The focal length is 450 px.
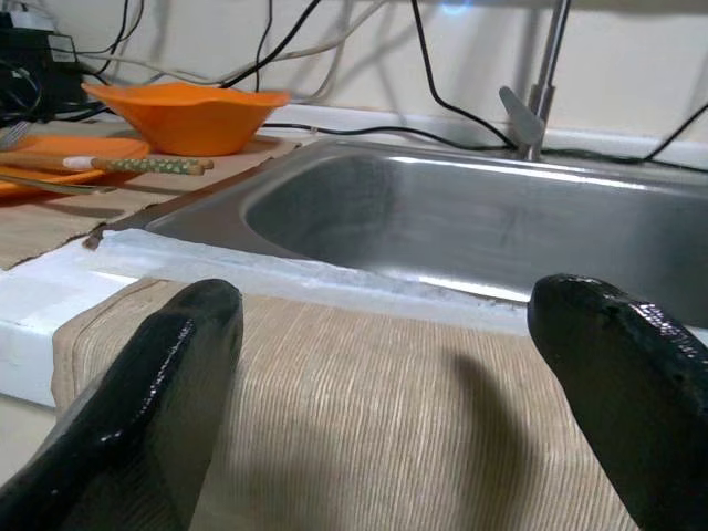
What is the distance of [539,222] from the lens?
0.54 metres

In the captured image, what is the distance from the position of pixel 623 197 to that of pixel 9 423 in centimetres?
56.6

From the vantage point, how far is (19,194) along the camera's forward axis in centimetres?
27.6

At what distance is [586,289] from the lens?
85 millimetres

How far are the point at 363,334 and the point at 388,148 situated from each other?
1.466 feet

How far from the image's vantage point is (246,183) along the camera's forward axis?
36.3 centimetres

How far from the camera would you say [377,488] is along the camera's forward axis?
0.11 metres

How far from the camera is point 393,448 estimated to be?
112mm

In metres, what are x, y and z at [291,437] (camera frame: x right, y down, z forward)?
(-0.017, 0.047, 0.118)

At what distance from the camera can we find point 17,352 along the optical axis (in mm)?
145

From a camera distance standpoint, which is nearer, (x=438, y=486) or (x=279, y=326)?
(x=438, y=486)

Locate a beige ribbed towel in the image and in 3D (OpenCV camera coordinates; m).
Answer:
(333, 444), at (-0.006, 0.047, 0.115)

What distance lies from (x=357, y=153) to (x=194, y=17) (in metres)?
0.35

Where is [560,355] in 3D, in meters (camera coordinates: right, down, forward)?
(0.042, 0.019, 0.091)

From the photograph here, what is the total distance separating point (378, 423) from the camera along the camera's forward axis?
0.12m

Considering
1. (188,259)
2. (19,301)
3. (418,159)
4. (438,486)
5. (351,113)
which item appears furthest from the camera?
(351,113)

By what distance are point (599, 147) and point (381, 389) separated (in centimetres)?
58.5

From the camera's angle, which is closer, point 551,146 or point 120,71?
point 551,146
